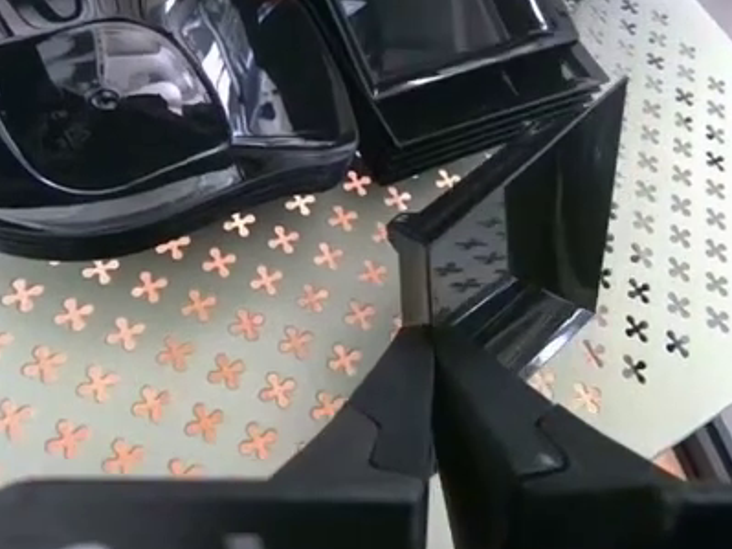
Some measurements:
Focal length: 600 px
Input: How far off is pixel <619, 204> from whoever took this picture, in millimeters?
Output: 170 millimeters.
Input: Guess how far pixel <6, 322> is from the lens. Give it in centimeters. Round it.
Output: 12 centimeters.
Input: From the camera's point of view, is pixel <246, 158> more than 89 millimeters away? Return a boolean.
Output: True
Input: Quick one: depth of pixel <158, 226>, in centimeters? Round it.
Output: 11 centimeters.
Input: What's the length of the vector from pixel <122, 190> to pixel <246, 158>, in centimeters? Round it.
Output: 3 centimeters.
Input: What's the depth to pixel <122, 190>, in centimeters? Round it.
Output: 12 centimeters.
